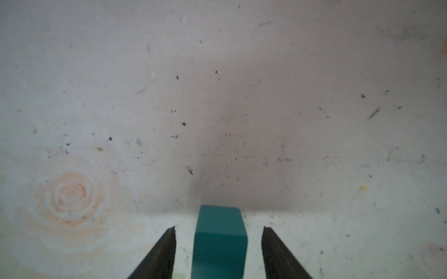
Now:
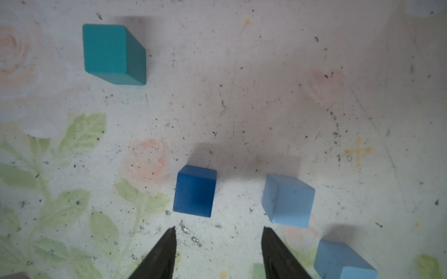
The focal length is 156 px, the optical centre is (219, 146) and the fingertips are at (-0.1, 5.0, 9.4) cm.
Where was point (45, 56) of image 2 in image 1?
[120, 210]
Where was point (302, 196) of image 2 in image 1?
out of view
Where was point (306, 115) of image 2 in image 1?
out of view
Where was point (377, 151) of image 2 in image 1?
out of view
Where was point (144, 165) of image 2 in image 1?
out of view
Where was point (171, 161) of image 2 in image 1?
out of view
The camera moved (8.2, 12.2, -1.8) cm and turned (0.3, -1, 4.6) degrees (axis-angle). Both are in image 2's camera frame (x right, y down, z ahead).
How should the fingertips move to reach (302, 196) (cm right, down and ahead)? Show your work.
In image 1: out of view, so can't triangulate
Depth ≈ 12.2 cm
Right of the camera ≈ 6.5 cm
Down from the camera ≈ 3.6 cm
From the fingertips = (right, down, depth) - fingertips = (6.5, 3.6, 12.2) - (-0.1, 5.0, 9.4) = (6.6, -1.4, 2.8) cm
Is that point where the fingertips would close? no
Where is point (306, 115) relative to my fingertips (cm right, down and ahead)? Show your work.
In image 1: out of view, so can't triangulate
Depth ≈ 14.4 cm
Right of the camera ≈ 8.1 cm
Down from the camera ≈ -2.7 cm
From the fingertips = (right, down, depth) - fingertips = (8.1, -2.7, 14.4) - (-0.1, 5.0, 9.4) = (8.2, -7.7, 5.0) cm
Is that point where the fingertips would close? no
